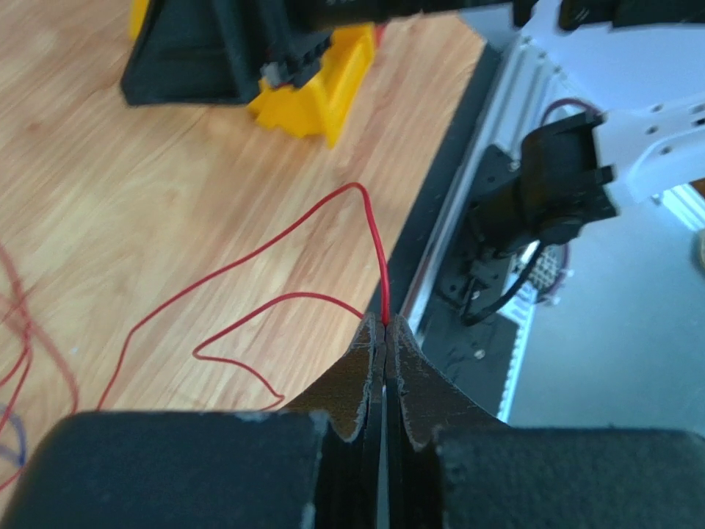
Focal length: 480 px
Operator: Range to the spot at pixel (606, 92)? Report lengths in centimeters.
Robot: about 65.1cm
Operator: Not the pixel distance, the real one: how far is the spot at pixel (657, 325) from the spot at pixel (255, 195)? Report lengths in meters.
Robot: about 0.524m
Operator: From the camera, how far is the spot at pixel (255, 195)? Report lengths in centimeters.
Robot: about 38.0cm
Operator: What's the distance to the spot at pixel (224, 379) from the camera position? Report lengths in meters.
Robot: about 0.330m
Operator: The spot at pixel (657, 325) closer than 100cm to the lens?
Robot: yes
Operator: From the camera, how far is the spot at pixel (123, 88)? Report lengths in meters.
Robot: about 0.249m
